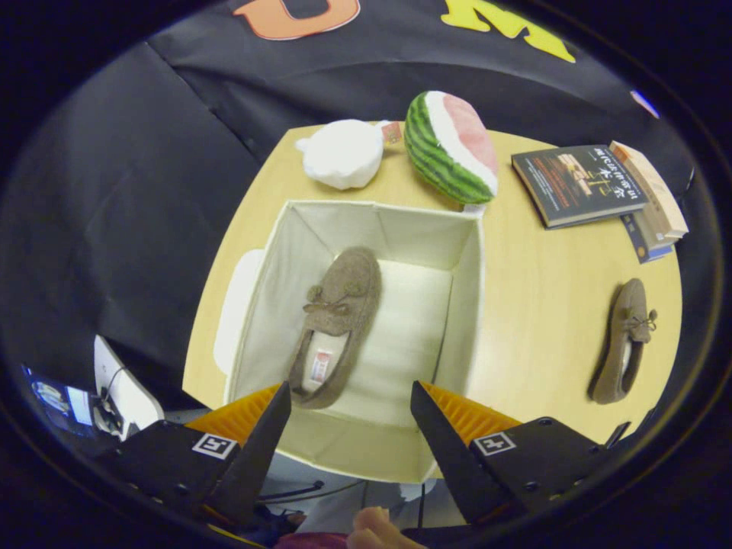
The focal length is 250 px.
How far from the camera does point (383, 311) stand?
12.95 inches

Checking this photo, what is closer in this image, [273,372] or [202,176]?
[273,372]

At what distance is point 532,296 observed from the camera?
0.992 feet

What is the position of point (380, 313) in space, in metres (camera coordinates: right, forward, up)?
(0.020, 0.330, -0.060)

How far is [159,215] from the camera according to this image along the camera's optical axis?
562 mm

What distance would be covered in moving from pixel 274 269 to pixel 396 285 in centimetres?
17.3

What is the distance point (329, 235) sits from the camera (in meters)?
0.308

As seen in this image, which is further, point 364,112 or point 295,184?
point 364,112

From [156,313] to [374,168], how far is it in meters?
0.922

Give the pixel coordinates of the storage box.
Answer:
(465,290)

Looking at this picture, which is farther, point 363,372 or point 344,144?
point 344,144

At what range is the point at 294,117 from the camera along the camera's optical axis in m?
0.606

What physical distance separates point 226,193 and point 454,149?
0.827m

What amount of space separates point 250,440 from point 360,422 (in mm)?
255

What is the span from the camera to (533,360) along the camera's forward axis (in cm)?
26.8

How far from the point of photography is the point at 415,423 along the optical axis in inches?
10.31

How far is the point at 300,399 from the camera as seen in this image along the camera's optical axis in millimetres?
233

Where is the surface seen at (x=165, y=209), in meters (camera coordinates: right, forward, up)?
(-0.651, 0.574, 0.251)
